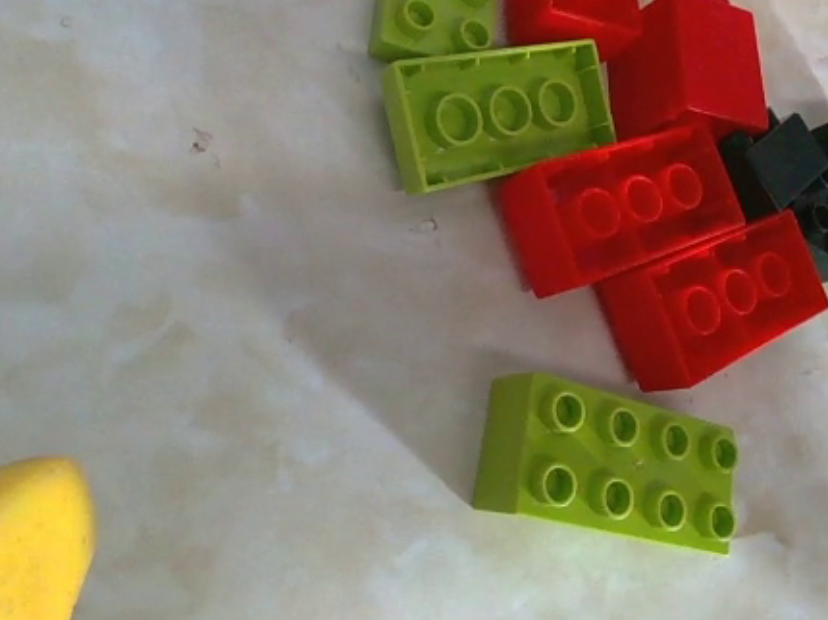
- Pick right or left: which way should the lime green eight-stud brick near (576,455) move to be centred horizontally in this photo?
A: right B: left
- B
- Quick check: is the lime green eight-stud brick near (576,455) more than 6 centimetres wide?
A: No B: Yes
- A
